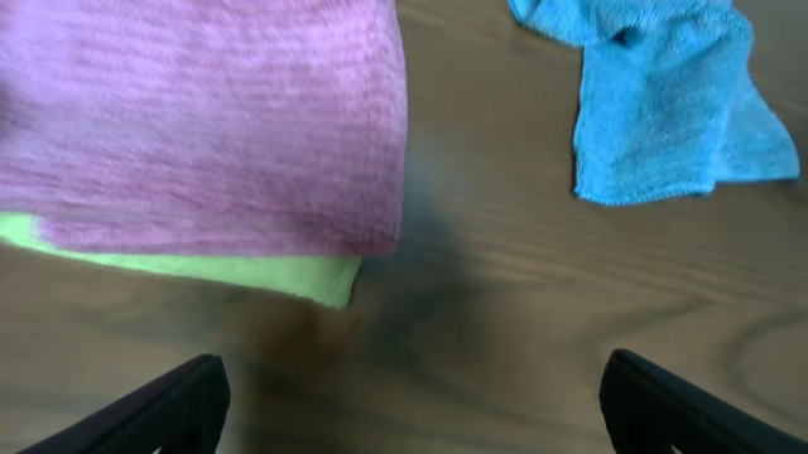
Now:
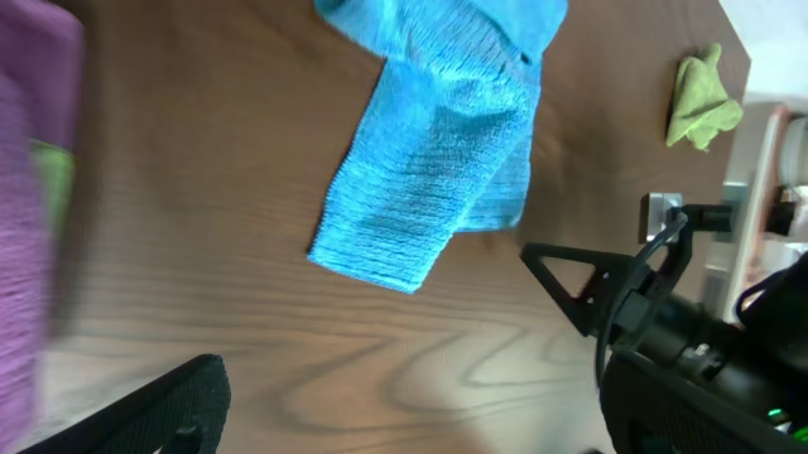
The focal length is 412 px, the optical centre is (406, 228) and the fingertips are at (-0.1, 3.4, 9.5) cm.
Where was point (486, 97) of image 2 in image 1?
[691, 38]
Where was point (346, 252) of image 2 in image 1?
[612, 186]
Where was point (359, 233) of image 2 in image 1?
[617, 169]
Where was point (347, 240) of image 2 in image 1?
[608, 177]
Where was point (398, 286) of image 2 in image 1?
[687, 188]
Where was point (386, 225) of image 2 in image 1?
[643, 150]
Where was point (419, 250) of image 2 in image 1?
[693, 149]
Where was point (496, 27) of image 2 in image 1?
out of view
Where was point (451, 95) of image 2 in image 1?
[653, 61]
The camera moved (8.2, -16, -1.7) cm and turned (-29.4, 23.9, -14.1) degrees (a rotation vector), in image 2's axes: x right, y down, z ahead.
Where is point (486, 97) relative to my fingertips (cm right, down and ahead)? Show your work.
Match in image 1: (691, 38)
Lens distortion: small
With the camera's turn undone = (691, 38) rotated by (29.4, -23.9, 14.1) degrees = (608, -149)
Shift in y = -149 - 97 = -246 px
Pixels from centre = -149 - 228 = -377 px
Depth = (focal length * move down - pixels from centre * move ahead) / shift = (412 * (-16) - (-377) * (-1.7)) / (-246) = (-6592 - 640.9) / (-246) = -7232.9 / (-246) = 29.4 cm
Right of the camera = (x - centre x) * depth / focal length = (486 - 406) * 29.4 / 412 = 5.7 cm
Down from the camera = (y - centre y) * depth / focal length = (97 - 228) * 29.4 / 412 = -9.3 cm
From the fingertips = (right, down, depth) - fingertips = (5.7, -9.3, 29.4) - (-0.1, 3.4, 9.5) = (5.8, -12.7, 19.9) cm
Between the fingers? no
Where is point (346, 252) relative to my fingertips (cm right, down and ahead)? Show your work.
Match in image 1: (612, 186)
Lens distortion: small
With the camera's turn undone = (612, 186) rotated by (29.4, -23.9, 14.1) degrees = (472, -4)
Shift in y = -4 - 252 = -256 px
Pixels from centre = -4 - 228 = -232 px
Depth = (focal length * move down - pixels from centre * move ahead) / shift = (412 * (-16) - (-232) * (-1.7)) / (-256) = (-6592 - 394.4) / (-256) = -6986.4 / (-256) = 27.3 cm
Right of the camera = (x - centre x) * depth / focal length = (346 - 406) * 27.3 / 412 = -4.0 cm
Down from the camera = (y - centre y) * depth / focal length = (252 - 228) * 27.3 / 412 = 1.6 cm
From the fingertips = (right, down, depth) - fingertips = (-4.0, 1.6, 27.3) - (-0.1, 3.4, 9.5) = (-3.9, -1.8, 17.8) cm
Between the fingers? no
